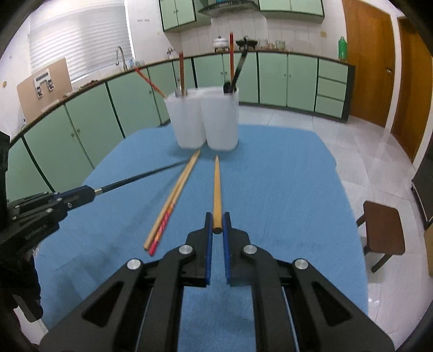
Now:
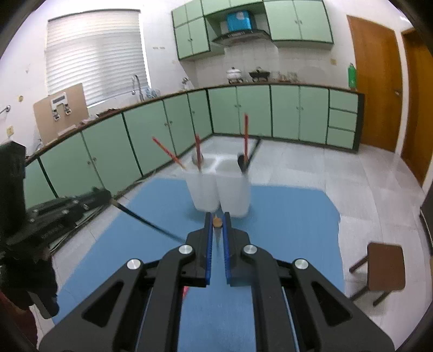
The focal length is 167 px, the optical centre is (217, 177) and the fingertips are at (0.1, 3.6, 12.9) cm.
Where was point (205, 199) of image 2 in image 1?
[190, 134]
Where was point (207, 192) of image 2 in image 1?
[191, 125]
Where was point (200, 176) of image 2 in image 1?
[183, 103]
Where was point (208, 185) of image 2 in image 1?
[192, 115]
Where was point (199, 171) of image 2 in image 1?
[183, 98]
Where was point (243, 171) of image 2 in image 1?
[230, 92]
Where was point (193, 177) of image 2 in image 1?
[176, 105]
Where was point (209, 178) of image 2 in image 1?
[193, 105]
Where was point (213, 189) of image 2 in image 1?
[198, 120]
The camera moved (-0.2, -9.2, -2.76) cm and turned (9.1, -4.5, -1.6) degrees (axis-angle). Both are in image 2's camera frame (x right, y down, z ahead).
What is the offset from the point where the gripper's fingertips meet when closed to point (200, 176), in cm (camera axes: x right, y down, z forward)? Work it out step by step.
Same point in image 1: (183, 103)
Lens distortion: too large to triangulate
Depth ≈ 34.7 cm
Right of the camera = (x − centre x) × depth ÷ focal length = (200 − 217) × 34.7 ÷ 167 = -3.5 cm
Down from the camera = (y − centre y) × depth ÷ focal length = (176 − 177) × 34.7 ÷ 167 = -0.2 cm
From the fingertips = (right, down, depth) − fingertips = (-3.5, -0.2, 34.7) − (0.1, 3.6, 12.9) = (-3.6, -3.8, 21.8) cm
Between the fingers? no
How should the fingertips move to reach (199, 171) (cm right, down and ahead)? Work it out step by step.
Same point in image 1: (183, 98)
Lens distortion: too large to triangulate
Depth ≈ 34.2 cm
Right of the camera = (x − centre x) × depth ÷ focal length = (199 − 217) × 34.2 ÷ 167 = -3.7 cm
Down from the camera = (y − centre y) × depth ÷ focal length = (171 − 177) × 34.2 ÷ 167 = -1.2 cm
From the fingertips = (right, down, depth) − fingertips = (-3.7, -1.2, 34.2) − (0.1, 3.6, 12.9) = (-3.8, -4.8, 21.3) cm
Between the fingers? no
